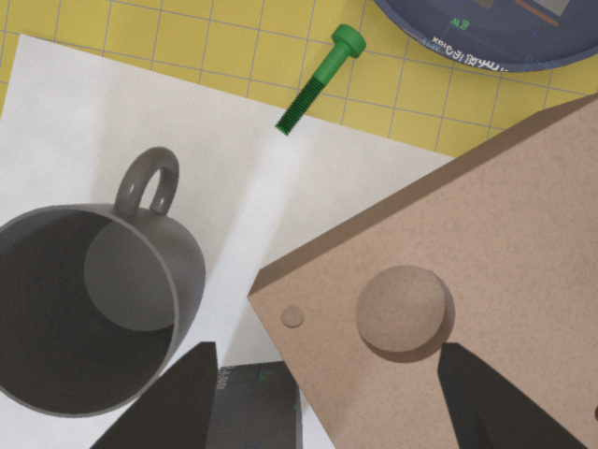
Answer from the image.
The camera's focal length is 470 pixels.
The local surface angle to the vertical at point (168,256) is 0°.
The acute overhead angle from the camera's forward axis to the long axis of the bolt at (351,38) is 41°.
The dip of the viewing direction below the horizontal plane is 86°.
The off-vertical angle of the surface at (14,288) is 2°.
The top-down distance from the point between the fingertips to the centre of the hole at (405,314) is 3.7 centimeters.
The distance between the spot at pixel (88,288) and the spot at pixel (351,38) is 20.4 centimeters.
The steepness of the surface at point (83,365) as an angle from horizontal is 86°.
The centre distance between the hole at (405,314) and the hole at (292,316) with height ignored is 5.0 centimeters.
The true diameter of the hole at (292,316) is 1.0 centimeters.
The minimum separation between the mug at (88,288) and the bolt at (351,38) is 5.6 centimeters.
